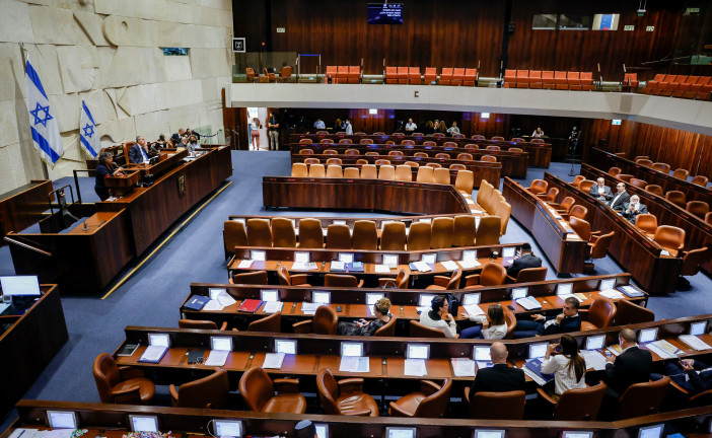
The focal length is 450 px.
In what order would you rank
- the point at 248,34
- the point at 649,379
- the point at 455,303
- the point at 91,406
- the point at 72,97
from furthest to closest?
the point at 248,34, the point at 72,97, the point at 455,303, the point at 649,379, the point at 91,406

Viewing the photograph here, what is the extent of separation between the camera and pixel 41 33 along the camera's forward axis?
9680mm

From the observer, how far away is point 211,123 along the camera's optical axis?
17.6 metres

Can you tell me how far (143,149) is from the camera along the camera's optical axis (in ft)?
31.4

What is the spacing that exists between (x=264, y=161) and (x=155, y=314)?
10.2m

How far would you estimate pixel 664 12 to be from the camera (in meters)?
16.9

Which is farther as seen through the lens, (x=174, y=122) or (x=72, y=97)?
(x=174, y=122)

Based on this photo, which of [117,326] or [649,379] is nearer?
[649,379]

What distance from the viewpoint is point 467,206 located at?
9.23m

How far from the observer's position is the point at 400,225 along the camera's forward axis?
25.2 feet

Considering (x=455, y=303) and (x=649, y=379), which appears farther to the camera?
(x=455, y=303)

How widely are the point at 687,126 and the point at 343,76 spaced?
1104 centimetres

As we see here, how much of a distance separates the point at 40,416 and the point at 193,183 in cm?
778

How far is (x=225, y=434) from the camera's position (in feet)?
11.6

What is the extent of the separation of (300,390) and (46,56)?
9561mm

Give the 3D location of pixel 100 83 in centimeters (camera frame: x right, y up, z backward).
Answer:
(-647, 343, -1154)

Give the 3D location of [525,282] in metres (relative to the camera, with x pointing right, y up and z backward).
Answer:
(2.34, -0.87, -6.27)

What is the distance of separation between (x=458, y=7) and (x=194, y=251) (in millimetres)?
15579

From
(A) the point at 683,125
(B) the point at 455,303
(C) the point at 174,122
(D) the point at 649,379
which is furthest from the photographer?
(C) the point at 174,122

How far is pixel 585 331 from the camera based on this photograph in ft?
15.7

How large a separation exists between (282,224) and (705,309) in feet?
22.6

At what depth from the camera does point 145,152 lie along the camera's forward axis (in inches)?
380

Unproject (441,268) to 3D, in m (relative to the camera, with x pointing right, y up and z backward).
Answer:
(1.27, -0.73, -6.75)
